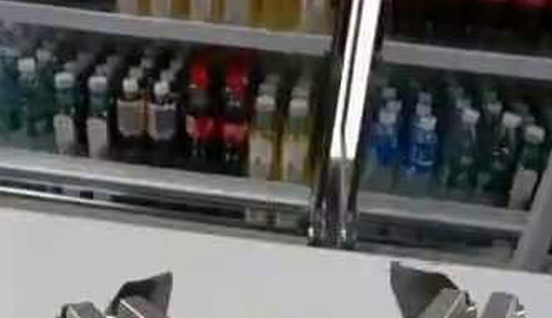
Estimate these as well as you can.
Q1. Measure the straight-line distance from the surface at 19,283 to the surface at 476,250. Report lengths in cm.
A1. Just about 103.9 centimeters.

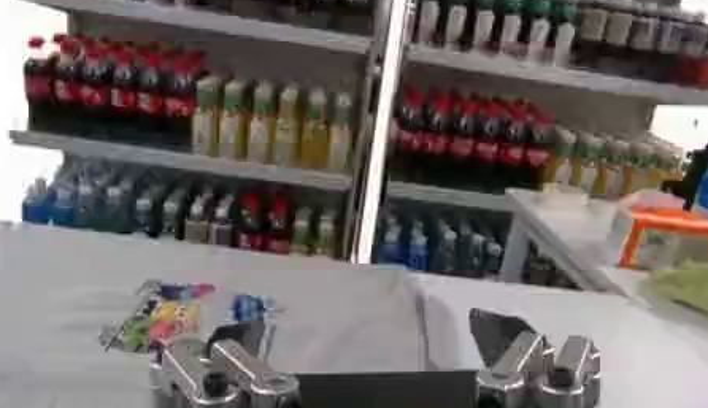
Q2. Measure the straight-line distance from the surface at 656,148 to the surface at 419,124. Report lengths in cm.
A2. Just about 69.3 centimeters.

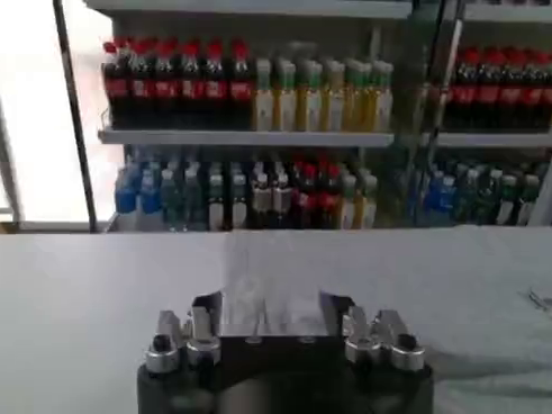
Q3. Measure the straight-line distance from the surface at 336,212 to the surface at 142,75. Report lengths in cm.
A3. Just about 73.6 centimeters.

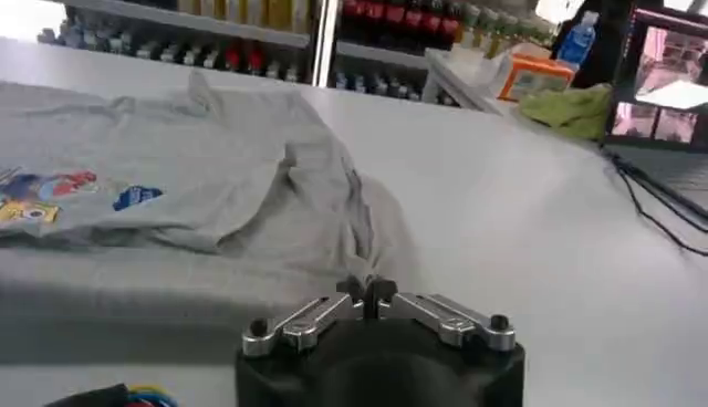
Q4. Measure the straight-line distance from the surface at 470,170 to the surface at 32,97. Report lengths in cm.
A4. Just about 52.1 centimeters.

